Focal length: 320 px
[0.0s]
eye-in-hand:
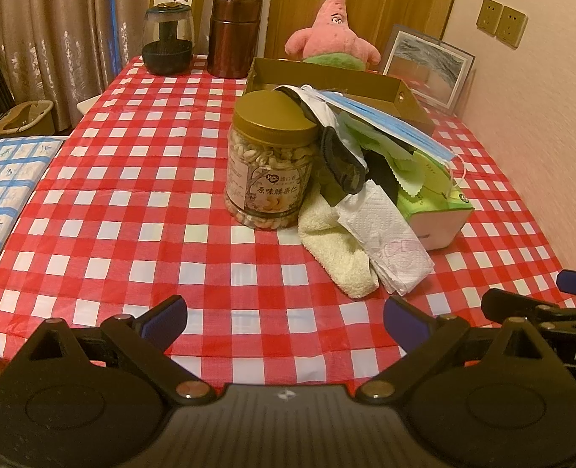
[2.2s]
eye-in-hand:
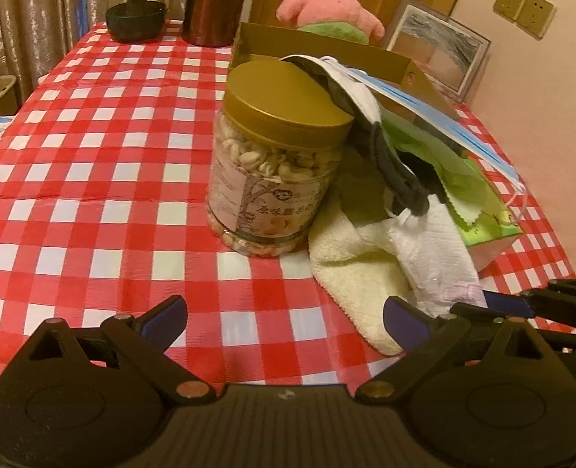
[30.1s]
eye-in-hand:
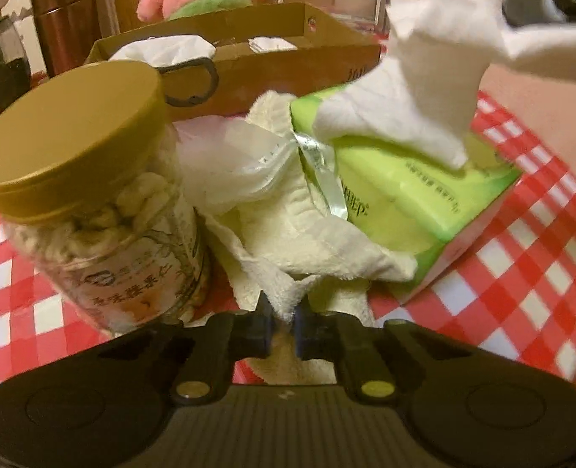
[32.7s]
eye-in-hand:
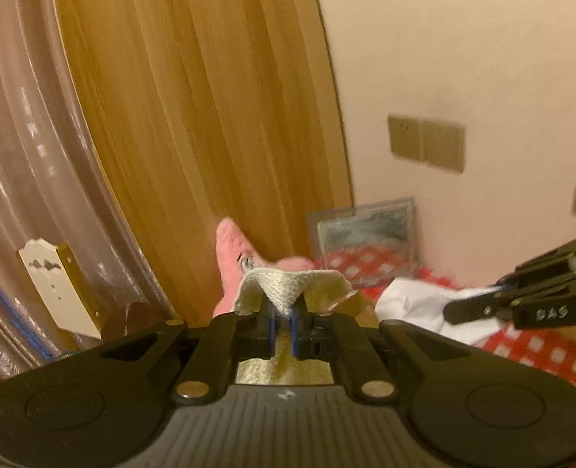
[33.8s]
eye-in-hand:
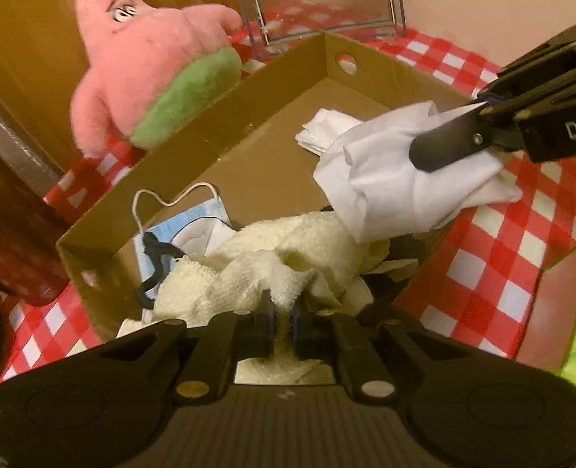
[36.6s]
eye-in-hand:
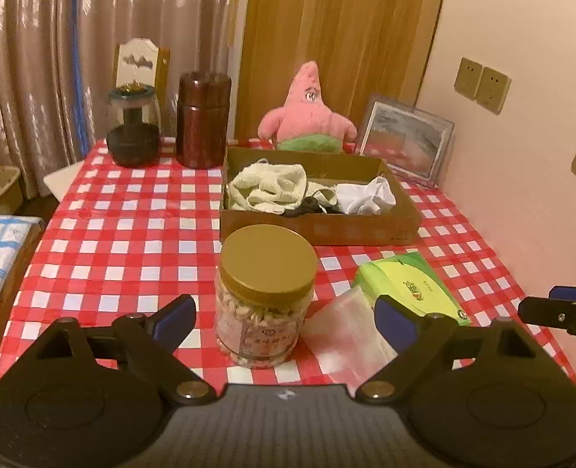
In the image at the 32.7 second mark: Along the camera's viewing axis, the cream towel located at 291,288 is 134 mm out.
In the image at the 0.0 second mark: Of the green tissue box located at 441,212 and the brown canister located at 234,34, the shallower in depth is the green tissue box.
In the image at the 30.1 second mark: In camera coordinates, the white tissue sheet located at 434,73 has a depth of 112 mm.
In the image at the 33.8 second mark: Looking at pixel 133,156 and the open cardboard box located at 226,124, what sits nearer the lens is the open cardboard box located at 226,124.
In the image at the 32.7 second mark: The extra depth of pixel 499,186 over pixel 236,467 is 397 mm.
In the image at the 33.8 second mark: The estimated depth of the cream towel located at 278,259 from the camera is 148 mm.
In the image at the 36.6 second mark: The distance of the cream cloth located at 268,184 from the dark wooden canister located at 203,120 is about 231 mm.
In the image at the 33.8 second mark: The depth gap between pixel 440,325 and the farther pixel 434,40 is 154 mm.
